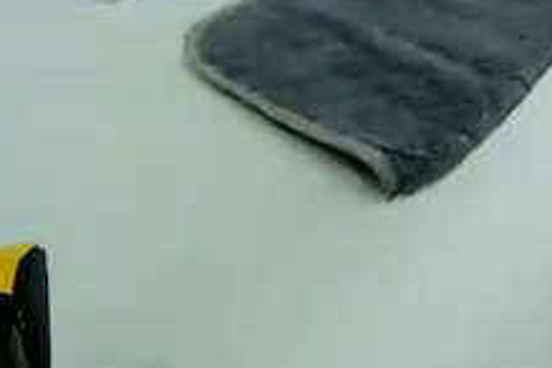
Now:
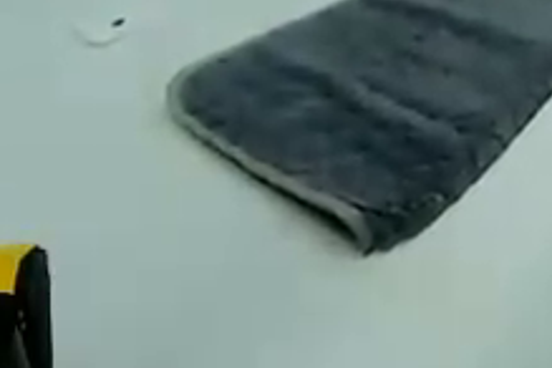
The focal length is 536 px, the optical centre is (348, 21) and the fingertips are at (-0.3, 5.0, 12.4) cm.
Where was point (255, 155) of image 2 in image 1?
[276, 100]
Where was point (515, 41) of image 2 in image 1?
out of view
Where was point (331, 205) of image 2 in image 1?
[354, 148]
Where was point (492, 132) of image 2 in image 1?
[514, 74]
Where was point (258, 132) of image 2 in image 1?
[278, 78]
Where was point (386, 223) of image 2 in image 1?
[411, 164]
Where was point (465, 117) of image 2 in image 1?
[486, 60]
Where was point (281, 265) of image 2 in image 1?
[298, 213]
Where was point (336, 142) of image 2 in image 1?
[357, 86]
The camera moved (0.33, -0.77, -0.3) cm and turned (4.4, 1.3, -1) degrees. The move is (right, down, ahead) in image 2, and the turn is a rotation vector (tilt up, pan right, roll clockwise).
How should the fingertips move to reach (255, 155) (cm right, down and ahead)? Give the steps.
In image 1: (276, 100)
Lens distortion: too large to triangulate
Depth ≈ 24.1 cm
Right of the camera ≈ -4.3 cm
Down from the camera ≈ 6.2 cm
From the fingertips = (right, down, depth) - fingertips = (-4.3, 6.2, 24.1) - (-0.3, 5.0, 12.4) = (-4.0, 1.2, 11.7) cm
If I closed now, would that point be between the fingertips? no
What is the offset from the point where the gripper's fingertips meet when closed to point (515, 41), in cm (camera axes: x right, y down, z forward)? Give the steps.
In image 1: out of view, so can't triangulate
Depth ≈ 34.8 cm
Right of the camera ≈ 11.2 cm
Down from the camera ≈ 1.3 cm
From the fingertips = (right, down, depth) - fingertips = (11.2, 1.3, 34.8) - (-0.3, 5.0, 12.4) = (11.5, -3.7, 22.4) cm
If I closed now, would that point be between the fingertips? no
